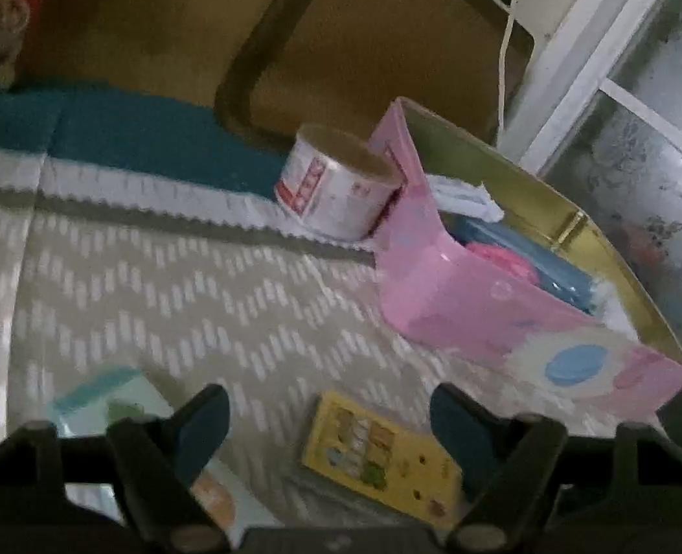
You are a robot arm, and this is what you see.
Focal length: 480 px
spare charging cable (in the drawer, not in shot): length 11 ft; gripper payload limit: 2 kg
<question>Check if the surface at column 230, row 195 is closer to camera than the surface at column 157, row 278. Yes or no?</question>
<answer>No</answer>
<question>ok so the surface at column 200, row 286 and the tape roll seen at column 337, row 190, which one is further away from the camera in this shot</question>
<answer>The tape roll seen at column 337, row 190, by depth.</answer>
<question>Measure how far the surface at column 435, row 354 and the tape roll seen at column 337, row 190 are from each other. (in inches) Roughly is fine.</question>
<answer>About 5 in apart.</answer>
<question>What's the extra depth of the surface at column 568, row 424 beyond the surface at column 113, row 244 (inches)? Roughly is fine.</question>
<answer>About 3 in.</answer>
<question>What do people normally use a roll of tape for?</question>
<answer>Sticking or sealing things</answer>
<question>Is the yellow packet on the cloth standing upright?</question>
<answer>No, it's lying flat on the cloth.</answer>
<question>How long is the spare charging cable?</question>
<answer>11 ft</answer>
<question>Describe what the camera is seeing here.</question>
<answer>A gripper is over a patterned cloth with a yellow packet and another flat packet on it, and a pink container with a gold-coloured inside and a roll of tape sit further back.</answer>
